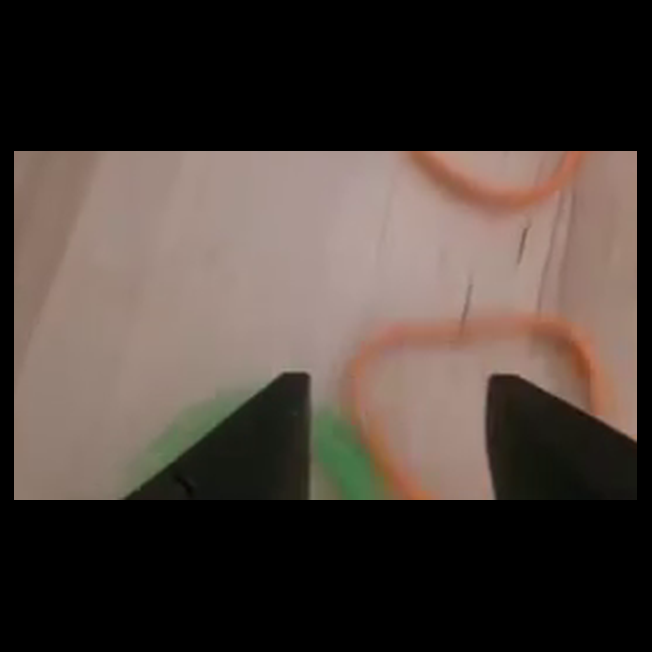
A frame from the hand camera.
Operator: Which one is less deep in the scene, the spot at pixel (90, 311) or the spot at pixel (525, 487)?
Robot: The spot at pixel (525, 487).
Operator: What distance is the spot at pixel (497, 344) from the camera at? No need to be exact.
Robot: Roughly 17 cm.
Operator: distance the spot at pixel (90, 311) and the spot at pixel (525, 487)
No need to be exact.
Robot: Roughly 11 cm.
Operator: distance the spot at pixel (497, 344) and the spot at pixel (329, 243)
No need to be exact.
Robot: Roughly 4 cm.
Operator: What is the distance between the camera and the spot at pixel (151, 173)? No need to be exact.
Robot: Roughly 18 cm.
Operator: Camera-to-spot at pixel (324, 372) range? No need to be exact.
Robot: Roughly 17 cm.
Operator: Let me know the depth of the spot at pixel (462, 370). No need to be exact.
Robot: Roughly 17 cm.
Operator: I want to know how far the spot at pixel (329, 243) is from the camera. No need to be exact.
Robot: Roughly 17 cm.
